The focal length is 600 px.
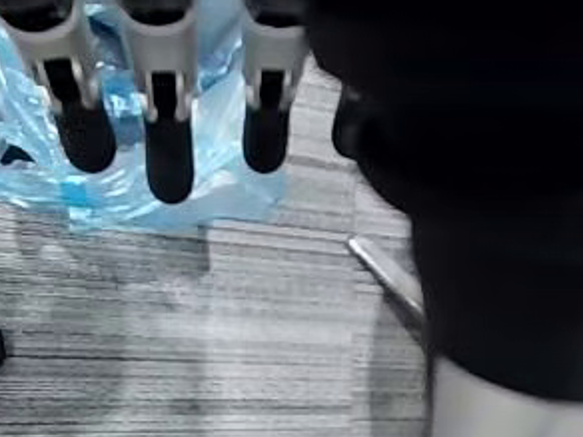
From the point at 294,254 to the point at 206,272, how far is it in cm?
10.3

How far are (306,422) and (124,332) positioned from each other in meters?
0.22

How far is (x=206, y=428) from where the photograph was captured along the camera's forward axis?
1.889ft

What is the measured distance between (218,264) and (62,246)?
0.16 m

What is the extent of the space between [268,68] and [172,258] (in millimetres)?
459

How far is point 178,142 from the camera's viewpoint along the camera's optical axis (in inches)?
6.42

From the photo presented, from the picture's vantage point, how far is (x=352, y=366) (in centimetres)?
66.3

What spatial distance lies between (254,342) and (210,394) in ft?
0.23

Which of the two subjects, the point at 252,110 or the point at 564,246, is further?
the point at 252,110

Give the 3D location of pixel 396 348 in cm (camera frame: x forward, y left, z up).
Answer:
(69.3, -12.0, -14.9)

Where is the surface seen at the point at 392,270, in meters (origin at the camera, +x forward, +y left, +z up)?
(0.689, -0.112, -0.059)

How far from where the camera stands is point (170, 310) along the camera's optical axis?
58.1 cm

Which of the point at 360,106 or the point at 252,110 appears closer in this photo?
the point at 360,106

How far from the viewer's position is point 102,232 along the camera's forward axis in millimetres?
566

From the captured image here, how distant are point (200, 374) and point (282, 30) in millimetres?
491

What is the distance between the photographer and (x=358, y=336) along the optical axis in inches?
26.49

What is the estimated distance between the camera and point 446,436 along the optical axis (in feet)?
0.20

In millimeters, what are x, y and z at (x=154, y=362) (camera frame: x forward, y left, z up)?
(565, 133, -139)

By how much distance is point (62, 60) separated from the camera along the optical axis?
5.53 inches

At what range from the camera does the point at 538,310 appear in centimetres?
5.3
